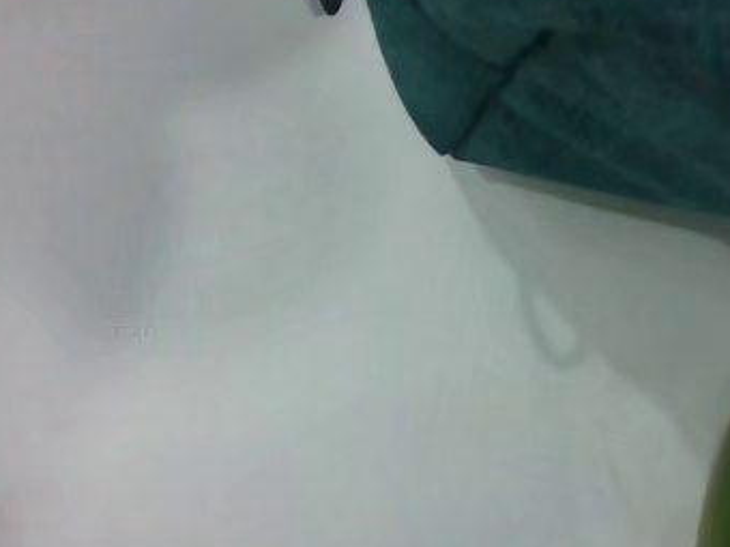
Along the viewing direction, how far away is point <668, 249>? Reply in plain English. In this image, the depth of point <668, 249> is roughly 253 mm.
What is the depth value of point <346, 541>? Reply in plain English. In camera coordinates, point <346, 541> has a depth of 247 mm.
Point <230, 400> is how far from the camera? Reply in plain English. The z-distance from the camera to point <230, 400> is 262 mm.
